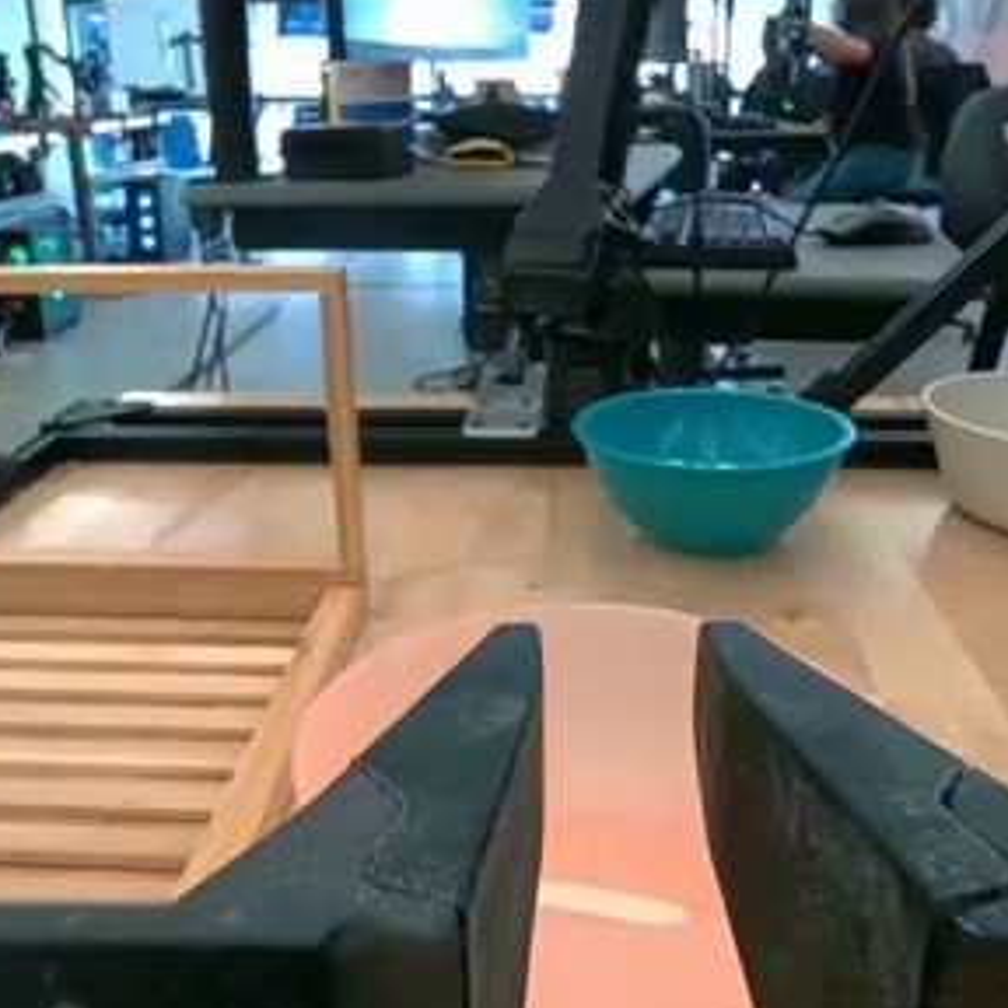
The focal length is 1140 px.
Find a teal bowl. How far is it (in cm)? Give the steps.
Location: (705, 502)
Opposite edges: (596, 474), (831, 474)
Size in the image = 831 - 596 = 235 px
True size ~ 12.3 cm
Depth = focal length * true size / size in the image = 1140 * 12.3 / 235 = 59.7 cm
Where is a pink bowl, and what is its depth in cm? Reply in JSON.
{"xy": [635, 960], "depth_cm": 32.6}
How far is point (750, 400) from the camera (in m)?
0.691
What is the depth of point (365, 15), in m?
1.203
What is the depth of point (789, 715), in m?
0.084
